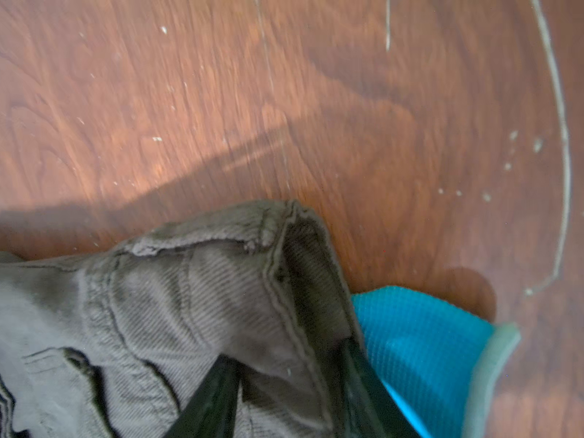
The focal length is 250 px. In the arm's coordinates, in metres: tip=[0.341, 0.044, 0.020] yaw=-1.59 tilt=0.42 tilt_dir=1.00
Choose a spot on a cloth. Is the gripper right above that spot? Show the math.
Cloth: pixel (90, 339)
Where the gripper would land: (288, 354)
Gap right in the image ≈ -0.086 m
Gap up in the image ≈ -0.004 m
Image right, in the arm's axes = (cos(yaw), sin(yaw)) = (cos(-1.59), sin(-1.59)) = (-0.019, -1.000)
Image up, in the arm's axes = (-sin(yaw), cos(yaw)) = (1.000, -0.019)
Move = gap right × image right + gap up × image up = -0.086 × (-0.019, -1.000) + (-0.004) × (1.000, -0.019) = (-0.002, 0.086) m
Target = tip + move = (0.341, 0.044) + (-0.002, 0.086) = (0.339, 0.130) m
Distance to move = √((-0.002)² + 0.086²) = 0.086 m
Lined up (within 0.02 m)? 0.086 ≥ 0.02, so no
